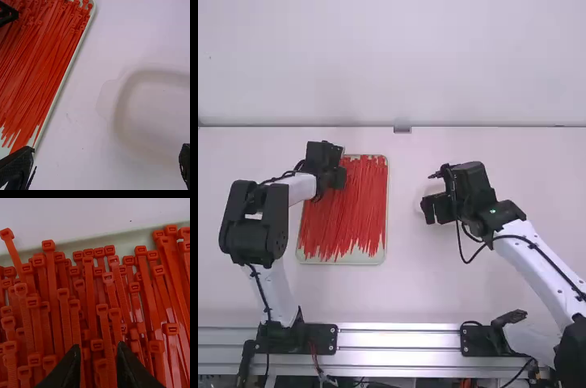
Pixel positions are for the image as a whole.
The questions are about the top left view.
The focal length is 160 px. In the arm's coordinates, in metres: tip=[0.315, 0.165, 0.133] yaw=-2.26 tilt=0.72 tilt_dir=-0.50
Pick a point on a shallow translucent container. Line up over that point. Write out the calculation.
Shallow translucent container: pixel (169, 114)
Going straight down, the gripper lands at: (124, 143)
Gap right in the picture ≈ 0.073 m
Gap up in the picture ≈ 0.045 m
Picture right, in the arm's axes = (cos(yaw), sin(yaw)) = (cos(-2.26), sin(-2.26)) = (-0.636, -0.772)
Picture up, in the arm's axes = (-sin(yaw), cos(yaw)) = (0.772, -0.636)
Move = gap right × picture right + gap up × picture up = 0.073 × (-0.636, -0.772) + 0.045 × (0.772, -0.636) = (-0.012, -0.085) m
Target = tip + move = (0.315, 0.165) + (-0.012, -0.085) = (0.303, 0.080) m
Distance to move = √((-0.012)² + (-0.085)²) = 0.086 m
Lined up before the move (within 0.02 m)? 0.086 ≥ 0.02, so no
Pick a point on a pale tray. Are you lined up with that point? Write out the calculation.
Pale tray: pixel (49, 111)
Going straight down, the gripper lands at: (124, 143)
Gap right in the picture ≈ -0.132 m
Gap up in the picture ≈ 0.057 m
Picture right, in the arm's axes = (cos(yaw), sin(yaw)) = (cos(-2.26), sin(-2.26)) = (-0.636, -0.772)
Picture up, in the arm's axes = (-sin(yaw), cos(yaw)) = (0.772, -0.636)
Move = gap right × picture right + gap up × picture up = -0.132 × (-0.636, -0.772) + 0.057 × (0.772, -0.636) = (0.128, 0.066) m
Target = tip + move = (0.315, 0.165) + (0.128, 0.066) = (0.443, 0.231) m
Distance to move = √(0.128² + 0.066²) = 0.144 m
Lined up (within 0.02 m)? 0.144 ≥ 0.02, so no
